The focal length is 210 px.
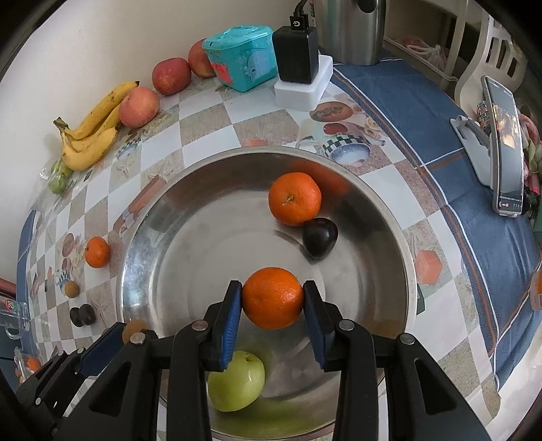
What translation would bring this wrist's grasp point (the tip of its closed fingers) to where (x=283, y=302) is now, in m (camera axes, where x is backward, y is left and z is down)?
(0.025, -0.006, 0.000)

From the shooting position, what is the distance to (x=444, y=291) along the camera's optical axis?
127 millimetres

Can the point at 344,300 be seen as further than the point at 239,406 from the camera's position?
Yes

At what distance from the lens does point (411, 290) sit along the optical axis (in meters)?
0.108

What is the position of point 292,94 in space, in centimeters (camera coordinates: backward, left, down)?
(-19.6, -2.6, -15.6)

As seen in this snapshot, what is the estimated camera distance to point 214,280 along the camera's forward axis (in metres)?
0.167

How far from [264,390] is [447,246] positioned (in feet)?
0.657

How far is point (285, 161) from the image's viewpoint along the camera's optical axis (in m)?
0.160

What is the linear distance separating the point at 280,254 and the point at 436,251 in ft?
0.456

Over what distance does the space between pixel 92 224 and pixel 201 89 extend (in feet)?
0.884

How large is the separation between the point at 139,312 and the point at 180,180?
12.4 centimetres

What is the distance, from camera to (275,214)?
153mm

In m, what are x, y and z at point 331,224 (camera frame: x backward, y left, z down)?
(-0.143, -0.044, -0.006)

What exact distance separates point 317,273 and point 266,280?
0.060m

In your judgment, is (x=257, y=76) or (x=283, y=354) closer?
(x=283, y=354)

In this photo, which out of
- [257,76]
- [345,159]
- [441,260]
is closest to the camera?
[441,260]

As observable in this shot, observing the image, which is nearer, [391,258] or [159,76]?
[391,258]

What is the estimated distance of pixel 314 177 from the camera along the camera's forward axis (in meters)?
0.156

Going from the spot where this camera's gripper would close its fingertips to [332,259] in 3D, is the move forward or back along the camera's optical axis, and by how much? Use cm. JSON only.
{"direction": "forward", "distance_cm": 2.5}

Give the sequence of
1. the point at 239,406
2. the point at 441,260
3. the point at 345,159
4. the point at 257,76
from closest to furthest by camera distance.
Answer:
the point at 239,406 < the point at 441,260 < the point at 345,159 < the point at 257,76

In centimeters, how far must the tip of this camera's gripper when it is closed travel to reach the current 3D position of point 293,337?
4.7

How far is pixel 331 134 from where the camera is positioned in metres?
0.192

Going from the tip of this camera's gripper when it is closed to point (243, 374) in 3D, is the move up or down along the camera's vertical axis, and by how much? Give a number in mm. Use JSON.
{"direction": "down", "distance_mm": 54}

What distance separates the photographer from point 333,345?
7.1 centimetres

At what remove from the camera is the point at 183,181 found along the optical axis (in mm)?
166

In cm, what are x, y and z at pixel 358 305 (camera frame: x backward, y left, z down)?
(-13.9, -6.6, 5.4)

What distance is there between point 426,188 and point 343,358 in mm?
181
